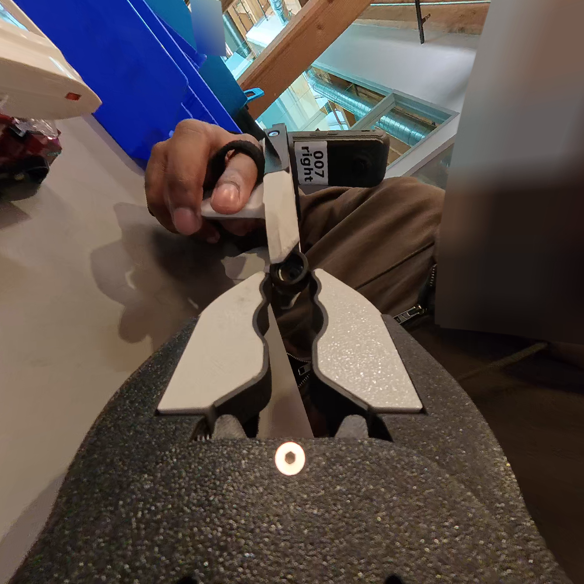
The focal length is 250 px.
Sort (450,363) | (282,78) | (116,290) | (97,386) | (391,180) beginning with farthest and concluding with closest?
(282,78) > (391,180) > (450,363) > (116,290) > (97,386)

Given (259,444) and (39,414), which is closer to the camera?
(259,444)

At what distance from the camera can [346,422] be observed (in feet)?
0.195

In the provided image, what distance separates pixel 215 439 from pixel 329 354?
3.9cm

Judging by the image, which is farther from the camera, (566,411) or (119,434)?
(566,411)

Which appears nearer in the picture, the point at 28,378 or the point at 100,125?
the point at 28,378

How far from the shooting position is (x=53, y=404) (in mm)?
100

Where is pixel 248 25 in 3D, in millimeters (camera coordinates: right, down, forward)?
(-850, -5191, 4771)

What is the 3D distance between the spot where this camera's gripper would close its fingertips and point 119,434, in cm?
10.5

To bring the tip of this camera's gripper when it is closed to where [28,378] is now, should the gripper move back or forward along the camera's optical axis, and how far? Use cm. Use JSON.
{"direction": "back", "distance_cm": 4.6}

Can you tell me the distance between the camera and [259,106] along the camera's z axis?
1.487 meters

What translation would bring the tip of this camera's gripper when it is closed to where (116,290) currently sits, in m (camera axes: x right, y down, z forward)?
(-0.112, 0.009, 0.013)

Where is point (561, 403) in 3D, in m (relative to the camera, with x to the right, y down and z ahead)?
(0.197, 0.082, 0.179)

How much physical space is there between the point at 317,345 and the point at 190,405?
0.041 meters

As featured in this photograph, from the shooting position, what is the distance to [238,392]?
66 millimetres

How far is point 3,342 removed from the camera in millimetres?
98

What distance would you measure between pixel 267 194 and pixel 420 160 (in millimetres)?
2655

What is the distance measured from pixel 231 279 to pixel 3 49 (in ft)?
0.747

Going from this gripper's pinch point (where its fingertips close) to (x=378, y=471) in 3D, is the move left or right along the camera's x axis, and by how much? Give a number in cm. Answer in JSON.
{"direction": "right", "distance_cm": 1.7}

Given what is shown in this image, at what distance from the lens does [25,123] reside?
0.118m

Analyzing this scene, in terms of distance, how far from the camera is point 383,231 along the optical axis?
1.010ft

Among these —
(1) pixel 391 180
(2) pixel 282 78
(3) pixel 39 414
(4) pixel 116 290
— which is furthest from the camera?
(2) pixel 282 78

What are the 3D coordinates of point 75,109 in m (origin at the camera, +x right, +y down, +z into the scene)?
(-0.100, -0.085, 0.113)

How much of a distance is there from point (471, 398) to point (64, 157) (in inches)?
14.79

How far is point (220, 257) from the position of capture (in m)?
0.307

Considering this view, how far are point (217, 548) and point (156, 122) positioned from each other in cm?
32.5

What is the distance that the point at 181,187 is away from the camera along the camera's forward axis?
14.1cm
